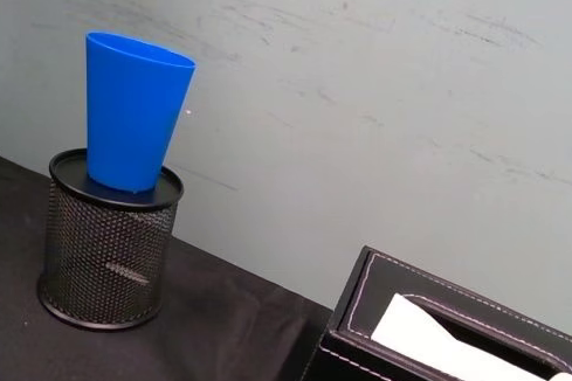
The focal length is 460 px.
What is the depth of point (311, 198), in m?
0.714
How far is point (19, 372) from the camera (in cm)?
26.2
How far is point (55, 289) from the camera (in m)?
0.304
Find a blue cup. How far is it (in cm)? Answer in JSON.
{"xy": [138, 80], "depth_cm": 24.7}
